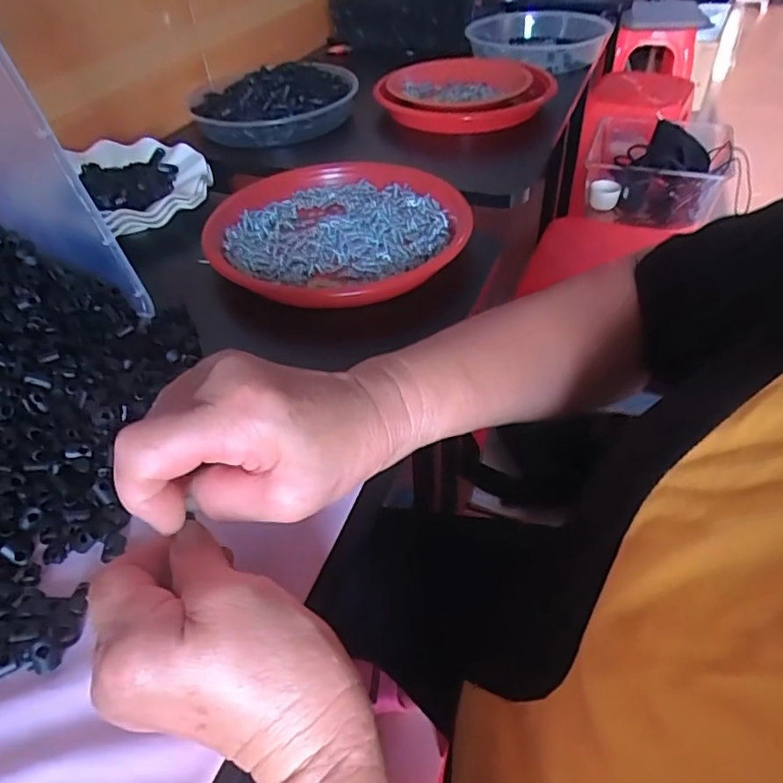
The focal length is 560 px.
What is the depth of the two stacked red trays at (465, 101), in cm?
77.3
